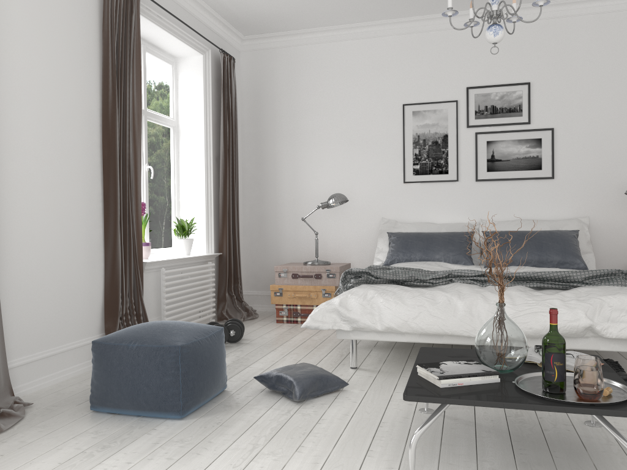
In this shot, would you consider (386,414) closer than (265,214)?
Yes

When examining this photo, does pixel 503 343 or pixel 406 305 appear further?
pixel 406 305

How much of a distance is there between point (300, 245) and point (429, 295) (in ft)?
8.90

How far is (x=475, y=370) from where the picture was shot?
213 cm

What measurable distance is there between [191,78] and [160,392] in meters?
3.58

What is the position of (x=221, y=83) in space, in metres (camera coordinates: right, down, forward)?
(-0.91, -1.50, 5.37)

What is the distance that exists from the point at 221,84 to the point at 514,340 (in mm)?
4102

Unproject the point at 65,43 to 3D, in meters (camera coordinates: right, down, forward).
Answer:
(-1.56, -1.20, 3.41)

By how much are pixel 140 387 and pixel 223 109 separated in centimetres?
345

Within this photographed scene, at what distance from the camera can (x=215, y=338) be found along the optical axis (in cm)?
292

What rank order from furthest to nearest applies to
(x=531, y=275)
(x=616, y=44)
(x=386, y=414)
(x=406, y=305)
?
(x=616, y=44)
(x=531, y=275)
(x=406, y=305)
(x=386, y=414)

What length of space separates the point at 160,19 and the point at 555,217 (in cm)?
400

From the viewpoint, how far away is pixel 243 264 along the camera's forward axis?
6.10 metres

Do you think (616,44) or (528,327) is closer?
(528,327)

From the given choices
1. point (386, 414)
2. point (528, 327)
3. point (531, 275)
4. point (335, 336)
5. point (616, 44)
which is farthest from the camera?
point (616, 44)

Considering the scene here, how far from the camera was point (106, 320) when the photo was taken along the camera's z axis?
371cm

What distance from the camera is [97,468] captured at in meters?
2.11

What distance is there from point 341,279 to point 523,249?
183cm

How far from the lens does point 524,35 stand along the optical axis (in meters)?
5.26

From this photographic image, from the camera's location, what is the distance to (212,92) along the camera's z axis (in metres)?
5.38

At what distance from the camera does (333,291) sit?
5082mm

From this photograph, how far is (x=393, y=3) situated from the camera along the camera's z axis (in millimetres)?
5136

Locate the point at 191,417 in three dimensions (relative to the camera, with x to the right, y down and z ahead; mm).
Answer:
(-595, 895, 2658)
